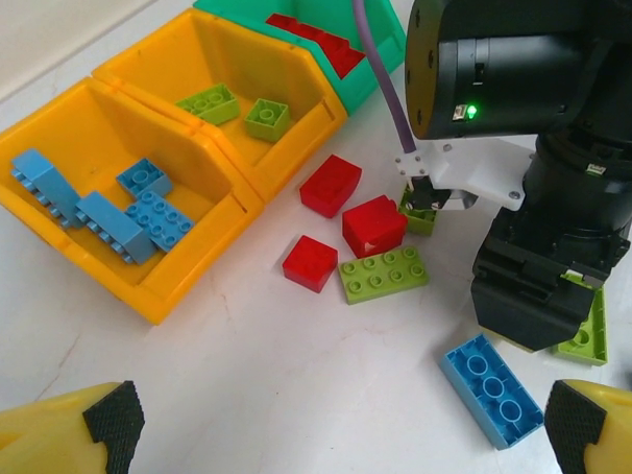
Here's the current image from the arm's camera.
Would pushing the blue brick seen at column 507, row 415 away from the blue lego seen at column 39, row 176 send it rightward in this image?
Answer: Yes.
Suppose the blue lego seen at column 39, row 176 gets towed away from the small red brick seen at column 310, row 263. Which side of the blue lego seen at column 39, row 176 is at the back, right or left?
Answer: Right.
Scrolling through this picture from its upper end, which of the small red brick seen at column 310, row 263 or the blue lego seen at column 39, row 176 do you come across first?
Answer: The blue lego.
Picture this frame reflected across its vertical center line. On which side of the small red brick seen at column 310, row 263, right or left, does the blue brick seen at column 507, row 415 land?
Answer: Left.
